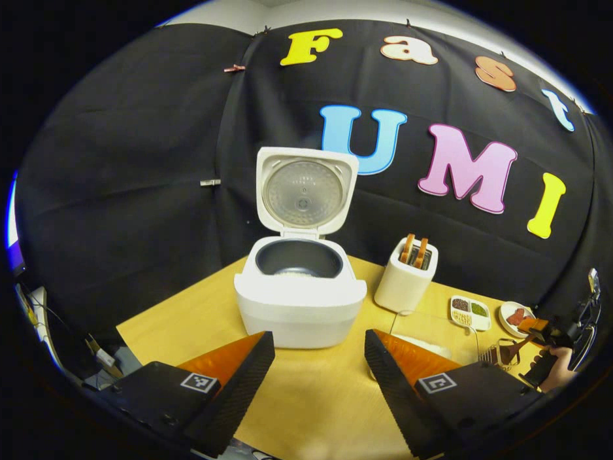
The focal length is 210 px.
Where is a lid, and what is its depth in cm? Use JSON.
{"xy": [305, 177], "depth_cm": 47.8}
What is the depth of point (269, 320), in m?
0.314
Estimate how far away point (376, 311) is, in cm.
52.7
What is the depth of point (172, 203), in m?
0.744
